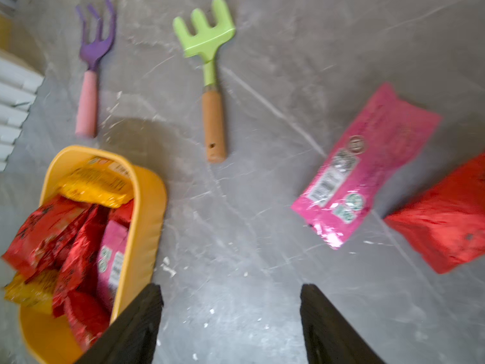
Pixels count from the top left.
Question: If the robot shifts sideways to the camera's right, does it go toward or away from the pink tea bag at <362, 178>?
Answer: toward

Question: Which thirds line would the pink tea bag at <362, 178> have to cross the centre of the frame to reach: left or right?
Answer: left

